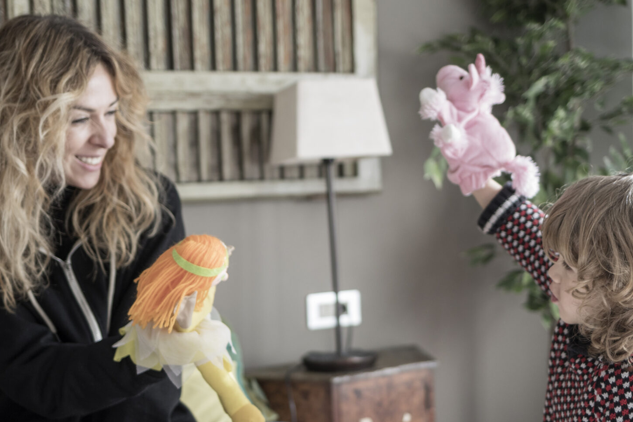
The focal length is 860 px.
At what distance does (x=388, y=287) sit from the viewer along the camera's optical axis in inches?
99.1

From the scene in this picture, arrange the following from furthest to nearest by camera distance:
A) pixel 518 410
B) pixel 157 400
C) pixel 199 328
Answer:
pixel 518 410
pixel 157 400
pixel 199 328

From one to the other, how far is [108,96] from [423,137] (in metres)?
1.22

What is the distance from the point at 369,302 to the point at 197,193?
605 millimetres

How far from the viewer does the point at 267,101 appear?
2.34 metres

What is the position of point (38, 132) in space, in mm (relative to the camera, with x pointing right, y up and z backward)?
(-469, 132, -1477)

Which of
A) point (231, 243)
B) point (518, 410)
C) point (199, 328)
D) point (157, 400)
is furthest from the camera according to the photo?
point (518, 410)

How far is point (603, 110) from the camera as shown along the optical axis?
99.6 inches

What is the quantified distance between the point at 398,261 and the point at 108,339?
1.34 meters

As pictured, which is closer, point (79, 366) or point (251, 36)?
point (79, 366)

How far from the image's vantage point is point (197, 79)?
2267 mm

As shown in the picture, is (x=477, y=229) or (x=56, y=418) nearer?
(x=56, y=418)

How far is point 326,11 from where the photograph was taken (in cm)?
243

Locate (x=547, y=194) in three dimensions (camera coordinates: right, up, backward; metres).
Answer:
(0.62, 0.04, -2.30)

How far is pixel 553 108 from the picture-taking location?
2335mm

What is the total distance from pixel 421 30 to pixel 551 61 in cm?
43

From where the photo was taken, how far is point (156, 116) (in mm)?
2241

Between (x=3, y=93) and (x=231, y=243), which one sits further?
(x=231, y=243)

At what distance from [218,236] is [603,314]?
1.39 m

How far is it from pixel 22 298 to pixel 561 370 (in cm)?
89

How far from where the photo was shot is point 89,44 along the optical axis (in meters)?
1.55

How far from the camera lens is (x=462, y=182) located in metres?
1.47

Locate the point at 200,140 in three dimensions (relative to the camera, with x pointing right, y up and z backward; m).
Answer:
(-0.30, 0.18, -2.27)
